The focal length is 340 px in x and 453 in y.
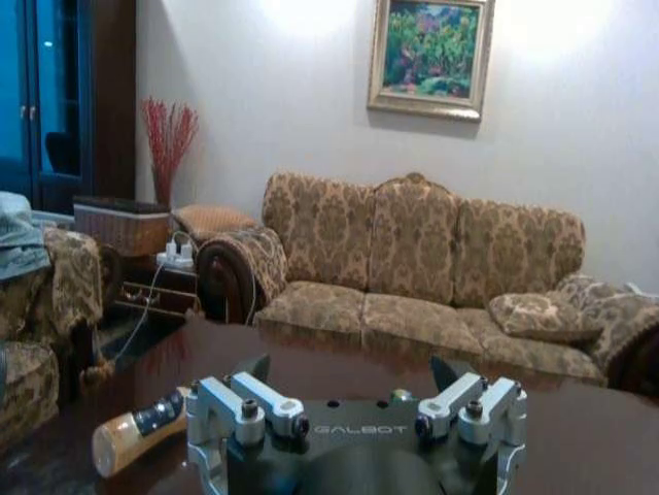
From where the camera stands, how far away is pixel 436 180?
241.1cm

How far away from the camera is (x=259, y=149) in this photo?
8.311 ft

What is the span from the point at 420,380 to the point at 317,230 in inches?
50.69

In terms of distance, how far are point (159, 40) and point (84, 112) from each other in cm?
68.5

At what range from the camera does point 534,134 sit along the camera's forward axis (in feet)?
7.549

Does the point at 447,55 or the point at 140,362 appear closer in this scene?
the point at 140,362

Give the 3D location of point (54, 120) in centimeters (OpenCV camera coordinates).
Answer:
(-193.0, -67.3, 229.0)

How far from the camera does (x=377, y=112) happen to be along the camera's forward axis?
7.924ft

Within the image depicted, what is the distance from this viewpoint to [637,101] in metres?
2.208

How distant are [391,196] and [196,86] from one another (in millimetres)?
1621

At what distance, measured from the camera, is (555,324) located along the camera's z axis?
5.272 ft

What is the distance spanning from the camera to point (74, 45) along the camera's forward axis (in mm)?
2208

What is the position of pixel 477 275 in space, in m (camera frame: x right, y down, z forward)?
(0.895, 0.118, 2.069)

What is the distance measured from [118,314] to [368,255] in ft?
4.821

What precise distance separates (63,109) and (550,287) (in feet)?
10.863

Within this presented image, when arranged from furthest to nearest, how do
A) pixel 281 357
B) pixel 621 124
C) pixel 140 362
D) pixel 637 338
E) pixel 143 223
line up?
pixel 621 124 → pixel 143 223 → pixel 637 338 → pixel 281 357 → pixel 140 362

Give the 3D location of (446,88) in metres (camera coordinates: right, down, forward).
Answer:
(0.796, -0.856, 2.344)

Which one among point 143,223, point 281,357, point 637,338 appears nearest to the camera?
point 281,357

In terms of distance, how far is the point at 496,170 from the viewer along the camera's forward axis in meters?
2.353

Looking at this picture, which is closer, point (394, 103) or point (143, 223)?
point (143, 223)

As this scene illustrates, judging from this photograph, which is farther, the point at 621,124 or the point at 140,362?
the point at 621,124

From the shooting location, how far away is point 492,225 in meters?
2.082

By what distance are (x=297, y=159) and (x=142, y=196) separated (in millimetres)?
1301
